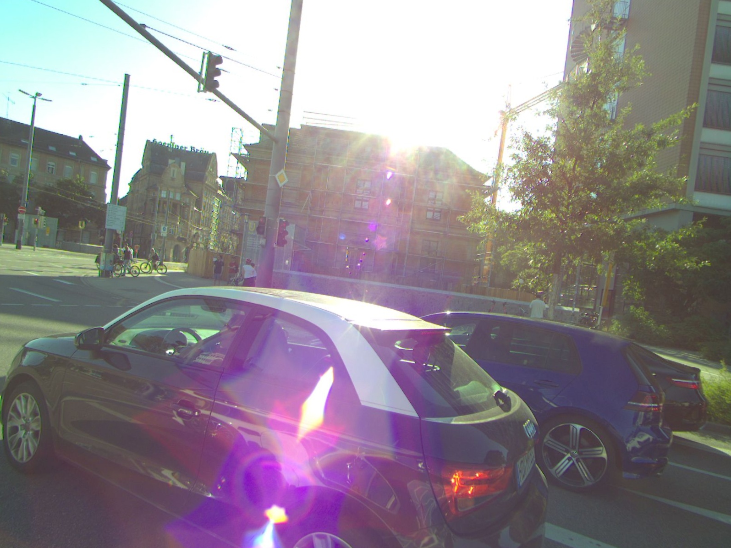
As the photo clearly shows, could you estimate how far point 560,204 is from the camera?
9360mm

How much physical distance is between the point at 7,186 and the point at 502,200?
8023 centimetres

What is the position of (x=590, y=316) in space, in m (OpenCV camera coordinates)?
(17.20, 3.16, 35.02)

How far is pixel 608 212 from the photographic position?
29.3ft

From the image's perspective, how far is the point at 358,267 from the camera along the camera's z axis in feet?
124

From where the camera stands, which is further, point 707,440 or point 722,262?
point 722,262

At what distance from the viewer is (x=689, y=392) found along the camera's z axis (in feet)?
19.5

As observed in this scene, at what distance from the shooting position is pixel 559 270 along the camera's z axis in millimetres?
9784

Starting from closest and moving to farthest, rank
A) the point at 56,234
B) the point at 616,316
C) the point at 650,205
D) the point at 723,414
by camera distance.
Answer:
the point at 723,414 → the point at 650,205 → the point at 616,316 → the point at 56,234

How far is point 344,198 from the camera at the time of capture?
37560 mm

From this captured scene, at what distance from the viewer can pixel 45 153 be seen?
76.9 metres

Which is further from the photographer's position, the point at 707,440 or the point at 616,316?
the point at 616,316

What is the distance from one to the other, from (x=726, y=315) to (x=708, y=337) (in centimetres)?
652

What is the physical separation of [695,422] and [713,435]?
76.2 inches

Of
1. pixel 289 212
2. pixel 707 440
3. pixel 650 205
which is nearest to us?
pixel 707 440

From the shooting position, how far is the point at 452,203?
38.5 meters

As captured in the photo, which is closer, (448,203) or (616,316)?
(616,316)

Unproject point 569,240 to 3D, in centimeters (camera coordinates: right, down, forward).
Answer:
(429, -68, 967)

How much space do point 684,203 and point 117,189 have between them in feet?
80.7

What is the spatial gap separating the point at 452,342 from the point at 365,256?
34943 millimetres

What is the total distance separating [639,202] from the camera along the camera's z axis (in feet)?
28.0

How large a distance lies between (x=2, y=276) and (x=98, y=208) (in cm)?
6571

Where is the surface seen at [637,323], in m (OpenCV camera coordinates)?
(14.32, 2.52, 24.23)
